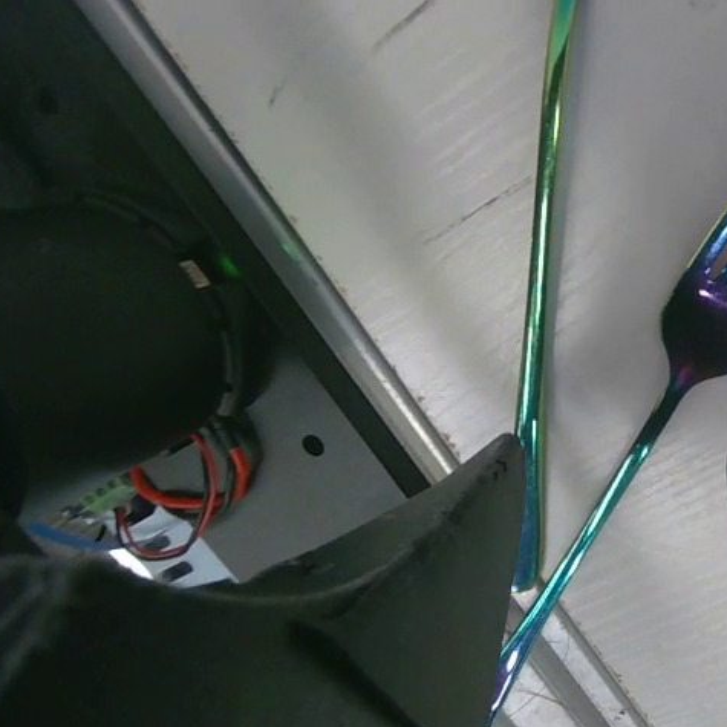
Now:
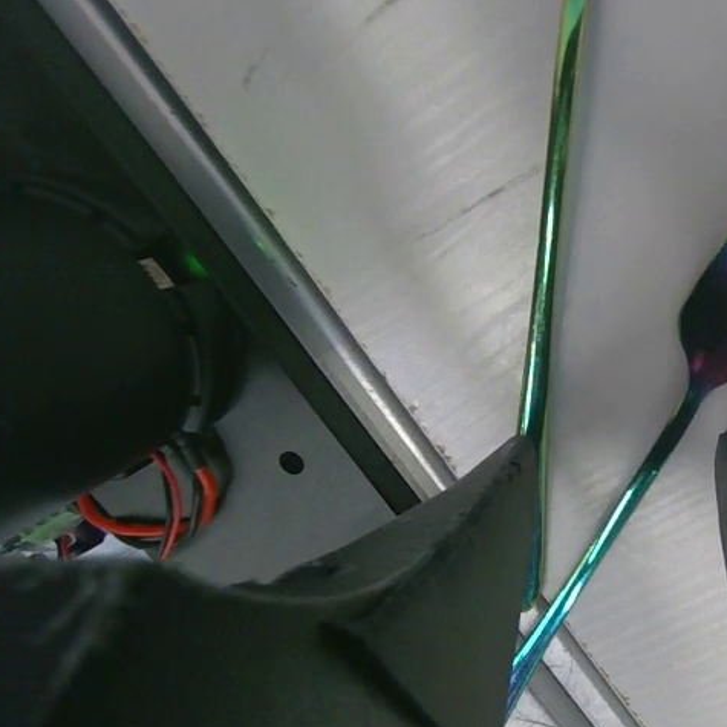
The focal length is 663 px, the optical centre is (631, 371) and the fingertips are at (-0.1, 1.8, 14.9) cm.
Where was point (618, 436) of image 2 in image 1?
[608, 427]
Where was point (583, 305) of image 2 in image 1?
[573, 304]
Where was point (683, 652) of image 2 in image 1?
[673, 633]
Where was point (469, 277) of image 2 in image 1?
[470, 278]
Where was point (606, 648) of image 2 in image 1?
[600, 627]
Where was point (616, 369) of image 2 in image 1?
[605, 363]
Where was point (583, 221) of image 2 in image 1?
[572, 226]
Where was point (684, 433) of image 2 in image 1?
[666, 426]
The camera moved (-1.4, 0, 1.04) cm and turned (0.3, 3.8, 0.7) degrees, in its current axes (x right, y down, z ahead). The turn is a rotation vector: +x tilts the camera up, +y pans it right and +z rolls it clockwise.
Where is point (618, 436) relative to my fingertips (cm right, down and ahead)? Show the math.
In image 1: (608, 427)
Lens distortion: small
Without the rotation = (608, 427) rotated by (-0.3, -3.8, -0.7) degrees = (565, 431)
Disparity in x = 565 − 618 = -53 px
Pixels from centre = 565 − 631 = -66 px
Depth = (focal length × move right − pixels from centre × move ahead) ÷ disparity = (663 × (-1.4) − (-66) × 1.04) ÷ (-53) = (-928.2 − (-68.64)) ÷ (-53) = -859.56 ÷ (-53) = 16.2 cm
Right of the camera = (x − centre x) × depth ÷ focal length = (618 − 631) × 16.2 ÷ 663 = -0.3 cm
Down from the camera = (y − centre y) × depth ÷ focal length = (436 − 371) × 16.2 ÷ 663 = 1.6 cm
From the fingertips = (right, down, depth) − fingertips = (-0.3, 1.6, 16.2) − (-0.1, 1.8, 14.9) = (-0.2, -0.2, 1.3) cm
Would the fingertips close on that exact spot? maybe
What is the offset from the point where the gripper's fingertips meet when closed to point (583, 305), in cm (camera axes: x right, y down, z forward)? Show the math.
In image 1: (573, 304)
Lens distortion: small
Without the rotation = (573, 304) rotated by (-0.3, -3.8, -0.7) degrees = (528, 308)
Disparity in x = 528 − 583 = -55 px
Pixels from centre = 528 − 631 = -103 px
Depth = (focal length × move right − pixels from centre × move ahead) ÷ disparity = (663 × (-1.4) − (-103) × 1.04) ÷ (-55) = (-928.2 − (-107.12)) ÷ (-55) = -821.08 ÷ (-55) = 14.9 cm
Right of the camera = (x − centre x) × depth ÷ focal length = (583 − 631) × 14.9 ÷ 663 = -1.1 cm
Down from the camera = (y − centre y) × depth ÷ focal length = (305 − 371) × 14.9 ÷ 663 = -1.5 cm
From the fingertips = (right, down, depth) − fingertips = (-1.1, -1.5, 14.9) − (-0.1, 1.8, 14.9) = (-1.0, -3.3, 0.0) cm
Would the fingertips close on that exact spot? no
